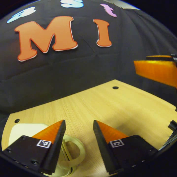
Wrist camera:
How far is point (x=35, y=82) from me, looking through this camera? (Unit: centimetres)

41 cm

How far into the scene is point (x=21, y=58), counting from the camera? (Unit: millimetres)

286 mm

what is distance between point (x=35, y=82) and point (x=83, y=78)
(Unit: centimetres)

35 cm

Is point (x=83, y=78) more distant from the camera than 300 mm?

yes

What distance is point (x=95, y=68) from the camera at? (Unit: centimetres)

61 cm

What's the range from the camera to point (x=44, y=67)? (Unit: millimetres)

401 mm

